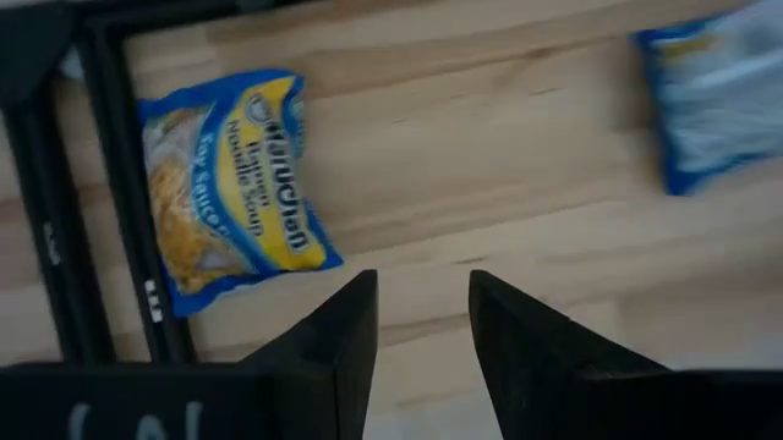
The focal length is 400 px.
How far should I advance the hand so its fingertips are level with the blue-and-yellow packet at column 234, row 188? 13.2 cm.
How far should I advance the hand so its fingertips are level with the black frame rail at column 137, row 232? 15.1 cm.
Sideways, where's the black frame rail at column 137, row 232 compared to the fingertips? Left: 18.4 cm.
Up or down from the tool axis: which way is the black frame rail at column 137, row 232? Down.
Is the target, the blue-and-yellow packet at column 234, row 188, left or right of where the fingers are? Left.
